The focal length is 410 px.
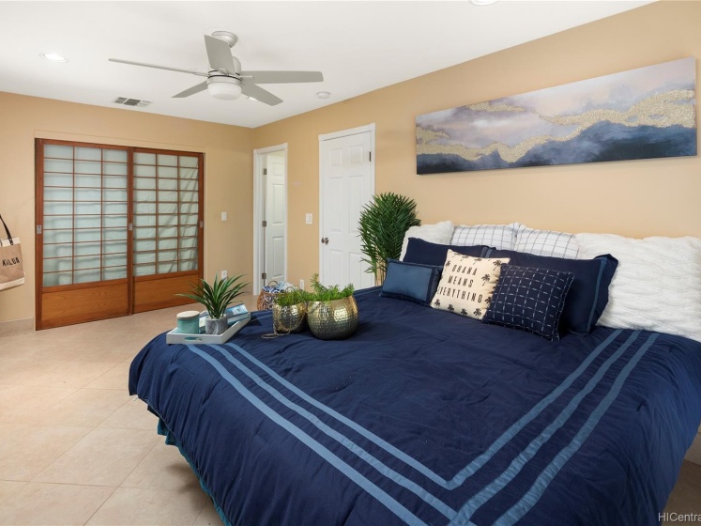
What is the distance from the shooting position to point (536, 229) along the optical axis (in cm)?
283

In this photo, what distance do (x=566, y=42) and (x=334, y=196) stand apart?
2591 millimetres

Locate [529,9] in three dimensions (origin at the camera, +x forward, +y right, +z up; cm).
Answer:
(245, 107, 151)

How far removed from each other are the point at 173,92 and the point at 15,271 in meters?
2.36

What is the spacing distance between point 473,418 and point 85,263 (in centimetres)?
503

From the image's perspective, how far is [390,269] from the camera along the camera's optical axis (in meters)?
2.90

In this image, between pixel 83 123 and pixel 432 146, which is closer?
pixel 432 146

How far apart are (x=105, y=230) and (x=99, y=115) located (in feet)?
4.38

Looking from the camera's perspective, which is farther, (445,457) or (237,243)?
(237,243)

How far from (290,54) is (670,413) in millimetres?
3110

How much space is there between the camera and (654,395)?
139cm

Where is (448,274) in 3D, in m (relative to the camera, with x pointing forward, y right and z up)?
(2.51, 0.60, -0.07)

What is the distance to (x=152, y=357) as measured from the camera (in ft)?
6.29

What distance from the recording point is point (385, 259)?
3.67m

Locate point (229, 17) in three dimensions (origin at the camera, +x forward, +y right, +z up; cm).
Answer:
(253, -75, 152)

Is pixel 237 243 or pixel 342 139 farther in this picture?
pixel 237 243

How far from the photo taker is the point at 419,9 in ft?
8.11

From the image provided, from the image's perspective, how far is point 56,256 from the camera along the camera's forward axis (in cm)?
461

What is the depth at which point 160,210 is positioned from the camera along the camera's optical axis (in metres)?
5.36

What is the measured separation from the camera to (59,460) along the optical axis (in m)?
2.15

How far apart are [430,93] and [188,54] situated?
1.98m

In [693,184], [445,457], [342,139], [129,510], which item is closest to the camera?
[445,457]

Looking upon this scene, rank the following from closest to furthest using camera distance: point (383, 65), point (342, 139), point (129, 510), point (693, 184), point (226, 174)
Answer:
point (129, 510), point (693, 184), point (383, 65), point (342, 139), point (226, 174)
